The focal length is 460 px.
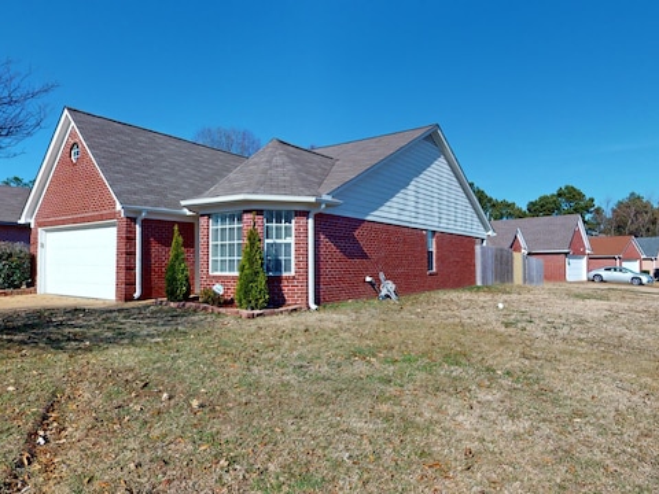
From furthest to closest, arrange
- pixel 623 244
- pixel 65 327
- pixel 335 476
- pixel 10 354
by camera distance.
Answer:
pixel 623 244 → pixel 65 327 → pixel 10 354 → pixel 335 476

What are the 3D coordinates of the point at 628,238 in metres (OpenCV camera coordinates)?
(28.55, -0.85, 44.44)

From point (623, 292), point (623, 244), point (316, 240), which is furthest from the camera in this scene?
point (623, 244)

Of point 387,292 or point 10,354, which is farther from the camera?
point 387,292

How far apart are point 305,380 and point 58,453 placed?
8.73 feet

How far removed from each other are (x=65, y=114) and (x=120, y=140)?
1731mm

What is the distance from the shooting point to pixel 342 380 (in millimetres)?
5474

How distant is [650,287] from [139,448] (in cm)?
3481

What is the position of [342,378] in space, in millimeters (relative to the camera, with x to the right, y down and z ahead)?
(156, 1602, 5584)

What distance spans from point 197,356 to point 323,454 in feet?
11.1

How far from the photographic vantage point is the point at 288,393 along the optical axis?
16.3 feet

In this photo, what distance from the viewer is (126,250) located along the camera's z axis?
12.4 meters

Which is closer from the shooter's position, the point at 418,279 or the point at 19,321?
the point at 19,321

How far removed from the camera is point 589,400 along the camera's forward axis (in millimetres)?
5012

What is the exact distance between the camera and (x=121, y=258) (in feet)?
40.8

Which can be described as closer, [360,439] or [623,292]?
[360,439]

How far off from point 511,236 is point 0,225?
3219 centimetres

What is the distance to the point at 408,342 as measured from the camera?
771cm

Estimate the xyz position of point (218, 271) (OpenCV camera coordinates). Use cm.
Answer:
(-294, 64, 1205)

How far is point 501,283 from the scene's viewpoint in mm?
23062

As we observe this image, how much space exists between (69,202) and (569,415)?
1486 centimetres

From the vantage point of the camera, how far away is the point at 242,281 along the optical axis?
1055 cm

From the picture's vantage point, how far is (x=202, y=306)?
10959 millimetres
